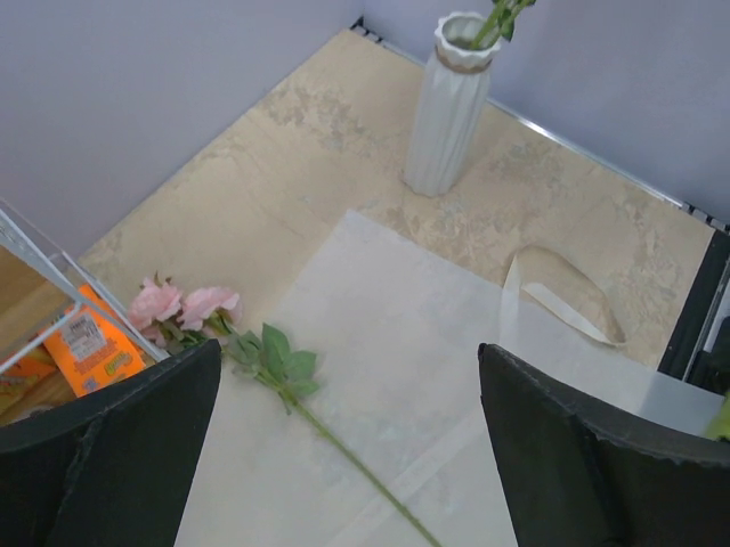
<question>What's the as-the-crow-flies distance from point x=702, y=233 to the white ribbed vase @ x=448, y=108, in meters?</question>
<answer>Estimated: 0.460 meters.</answer>
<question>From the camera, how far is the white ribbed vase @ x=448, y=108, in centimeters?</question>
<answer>It's 50.8 centimeters away.</answer>
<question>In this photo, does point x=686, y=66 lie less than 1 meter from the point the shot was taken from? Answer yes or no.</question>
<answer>Yes.</answer>
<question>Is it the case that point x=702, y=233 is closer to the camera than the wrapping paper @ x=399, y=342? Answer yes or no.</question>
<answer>No.</answer>
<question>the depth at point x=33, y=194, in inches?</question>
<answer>Somewhere near 19.1 inches.</answer>
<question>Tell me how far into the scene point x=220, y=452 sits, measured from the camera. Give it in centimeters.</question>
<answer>Looks like 49.8 centimeters.</answer>
